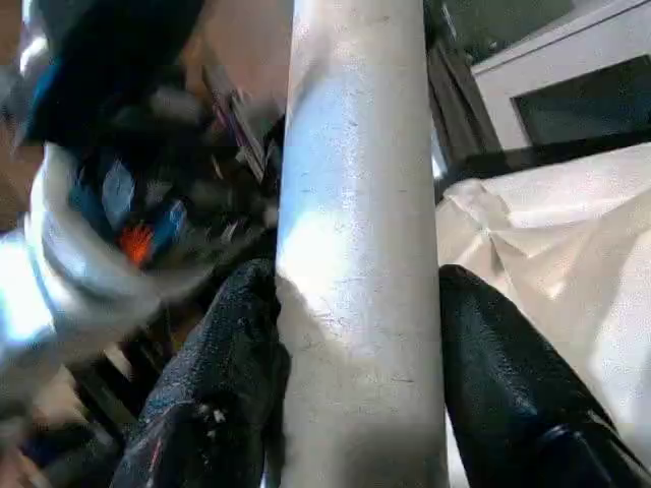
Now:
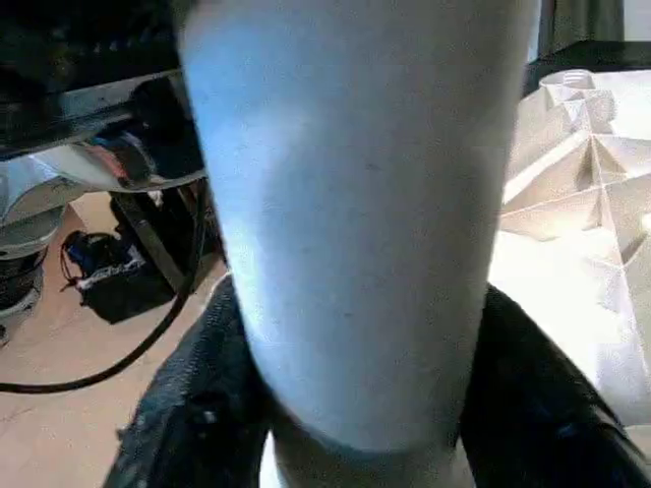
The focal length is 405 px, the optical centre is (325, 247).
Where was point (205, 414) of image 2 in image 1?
on the gripper
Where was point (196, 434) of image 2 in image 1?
on the gripper
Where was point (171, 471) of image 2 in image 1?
on the gripper
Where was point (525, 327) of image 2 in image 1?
on the gripper
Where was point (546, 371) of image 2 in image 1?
on the gripper
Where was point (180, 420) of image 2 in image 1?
on the gripper
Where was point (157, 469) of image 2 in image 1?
on the gripper
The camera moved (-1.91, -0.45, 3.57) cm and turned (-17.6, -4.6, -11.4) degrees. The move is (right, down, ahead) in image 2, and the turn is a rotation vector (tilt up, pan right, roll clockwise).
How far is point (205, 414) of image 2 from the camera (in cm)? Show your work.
Match in image 1: it moves with the camera, so can't triangulate
Depth by eye ~ 5.9 cm
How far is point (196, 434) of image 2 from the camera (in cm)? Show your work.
Match in image 1: it moves with the camera, so can't triangulate
Depth by eye ~ 5.7 cm
